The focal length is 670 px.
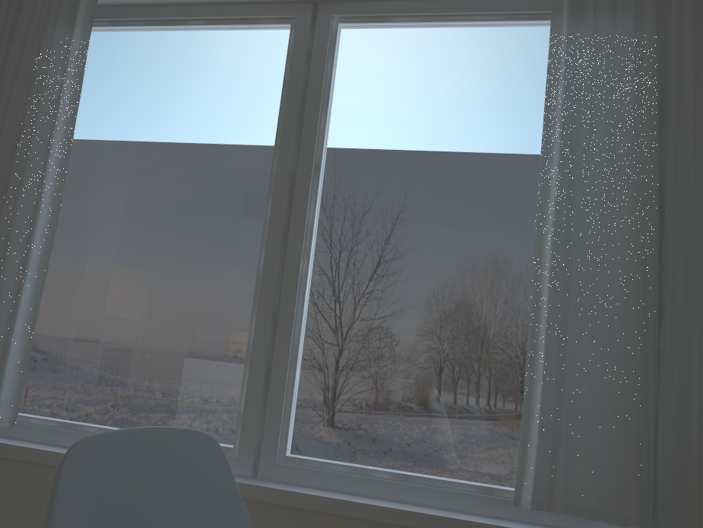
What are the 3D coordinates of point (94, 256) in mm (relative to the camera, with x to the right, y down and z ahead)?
(-1092, -35, 2855)

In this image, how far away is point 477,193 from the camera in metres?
2.53

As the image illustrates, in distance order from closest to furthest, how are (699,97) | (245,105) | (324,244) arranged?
1. (699,97)
2. (324,244)
3. (245,105)

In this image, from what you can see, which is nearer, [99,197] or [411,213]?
[411,213]

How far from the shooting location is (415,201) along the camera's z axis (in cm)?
258

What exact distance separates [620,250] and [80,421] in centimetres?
215

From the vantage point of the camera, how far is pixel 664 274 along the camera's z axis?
2.17 meters

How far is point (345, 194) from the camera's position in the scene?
8.69 ft

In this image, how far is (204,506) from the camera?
36.7 inches

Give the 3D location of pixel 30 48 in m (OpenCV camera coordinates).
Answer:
(-1.42, -0.95, 2.91)

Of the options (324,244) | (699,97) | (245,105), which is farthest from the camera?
(245,105)

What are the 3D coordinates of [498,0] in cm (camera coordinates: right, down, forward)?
(58, -104, 260)

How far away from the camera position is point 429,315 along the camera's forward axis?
2500 millimetres

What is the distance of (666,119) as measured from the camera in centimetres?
229

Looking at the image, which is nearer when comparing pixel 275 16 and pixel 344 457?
pixel 344 457

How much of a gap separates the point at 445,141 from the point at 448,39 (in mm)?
431

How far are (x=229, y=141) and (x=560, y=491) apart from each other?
71.1 inches

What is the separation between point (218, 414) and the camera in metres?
2.62

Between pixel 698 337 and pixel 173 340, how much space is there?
189 cm

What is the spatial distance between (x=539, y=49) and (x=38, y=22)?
2166 millimetres

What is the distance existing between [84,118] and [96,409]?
1.27 m

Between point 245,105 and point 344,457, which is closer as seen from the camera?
point 344,457

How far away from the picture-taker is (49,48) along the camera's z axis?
2880mm
